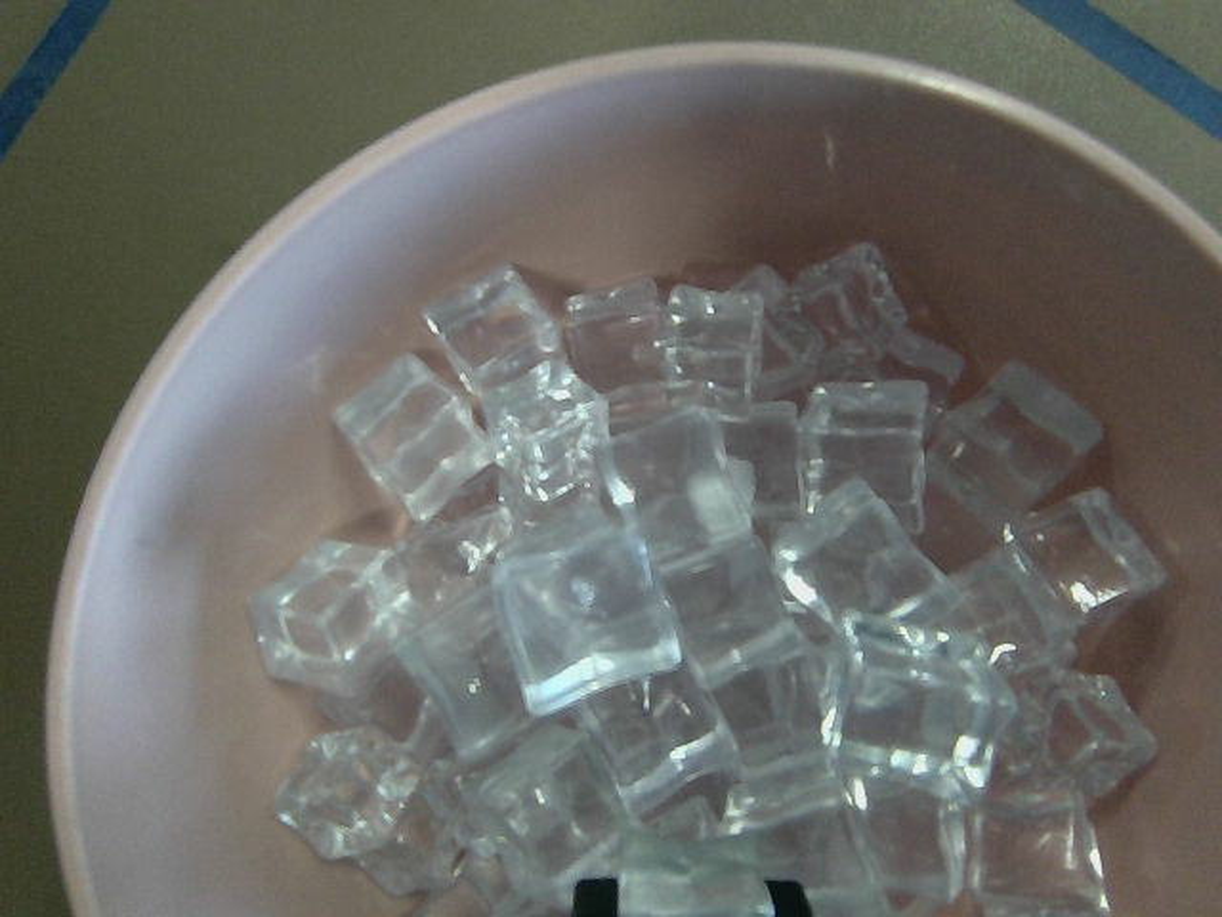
The breadth of the ice at pixel (413,434) is about 1.1 inches.
